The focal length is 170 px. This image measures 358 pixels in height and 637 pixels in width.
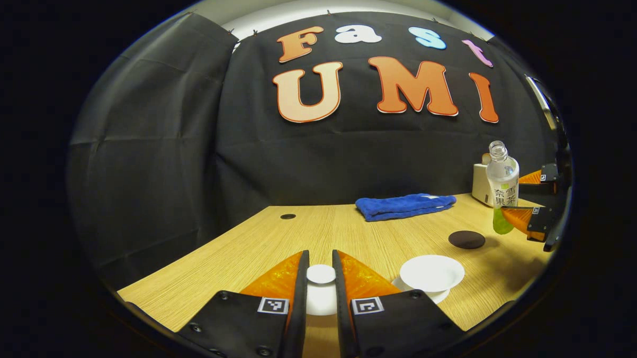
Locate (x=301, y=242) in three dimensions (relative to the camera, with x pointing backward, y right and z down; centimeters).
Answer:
(-40.2, -4.3, 18.4)

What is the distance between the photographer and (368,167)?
0.66 meters

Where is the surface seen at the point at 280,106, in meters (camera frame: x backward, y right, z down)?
(-0.688, -0.169, -0.375)

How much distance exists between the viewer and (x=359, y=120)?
0.63 m

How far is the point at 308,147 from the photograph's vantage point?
2.253 ft

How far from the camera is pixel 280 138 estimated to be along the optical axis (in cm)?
69.7

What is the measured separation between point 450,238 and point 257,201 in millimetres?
799

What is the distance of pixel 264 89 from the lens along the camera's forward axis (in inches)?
27.32

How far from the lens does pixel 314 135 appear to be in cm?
67.0

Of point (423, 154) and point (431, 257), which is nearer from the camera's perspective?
point (431, 257)

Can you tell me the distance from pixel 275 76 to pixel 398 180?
2.604 ft

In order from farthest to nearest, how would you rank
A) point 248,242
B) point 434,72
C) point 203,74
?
point 203,74 > point 434,72 > point 248,242

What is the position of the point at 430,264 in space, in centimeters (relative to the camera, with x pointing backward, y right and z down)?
(-16.8, 15.6, 13.4)

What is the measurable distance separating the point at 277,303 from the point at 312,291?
0.113 ft

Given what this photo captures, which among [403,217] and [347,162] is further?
[347,162]

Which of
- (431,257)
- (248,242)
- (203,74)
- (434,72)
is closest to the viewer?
(431,257)

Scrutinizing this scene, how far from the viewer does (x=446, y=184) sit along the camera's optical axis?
0.59m

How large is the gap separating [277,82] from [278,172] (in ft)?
1.63

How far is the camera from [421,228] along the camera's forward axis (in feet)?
1.30

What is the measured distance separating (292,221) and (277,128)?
44.8cm

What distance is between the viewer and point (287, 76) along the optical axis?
0.66 meters

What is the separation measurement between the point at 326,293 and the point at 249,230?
18.18 inches
